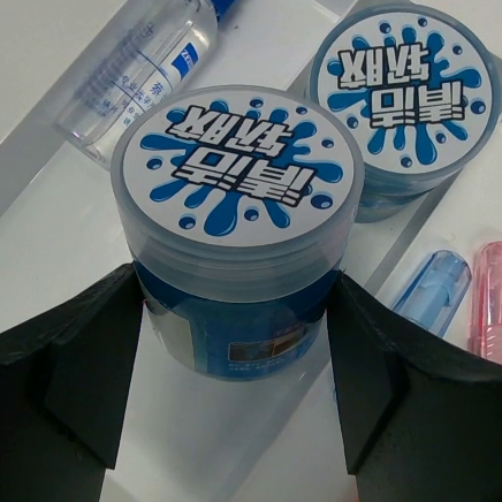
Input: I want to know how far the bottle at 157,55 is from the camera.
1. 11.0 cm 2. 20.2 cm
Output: 2. 20.2 cm
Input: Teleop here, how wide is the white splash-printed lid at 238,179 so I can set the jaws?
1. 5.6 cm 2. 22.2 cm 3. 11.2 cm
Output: 1. 5.6 cm
